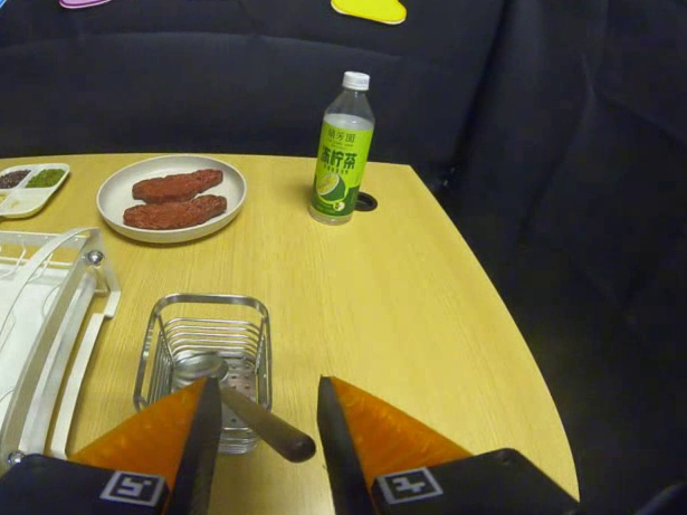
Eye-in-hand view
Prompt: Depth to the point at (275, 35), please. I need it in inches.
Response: 19.4 inches from the camera.

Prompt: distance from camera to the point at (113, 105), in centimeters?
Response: Its depth is about 48.5 centimeters.

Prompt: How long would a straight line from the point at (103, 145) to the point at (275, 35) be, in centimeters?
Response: Close to 38.3 centimeters.

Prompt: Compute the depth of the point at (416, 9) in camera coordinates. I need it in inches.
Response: About 20.4 inches from the camera.

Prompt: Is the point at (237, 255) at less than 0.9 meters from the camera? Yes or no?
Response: yes

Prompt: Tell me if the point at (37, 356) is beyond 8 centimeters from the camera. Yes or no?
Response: yes

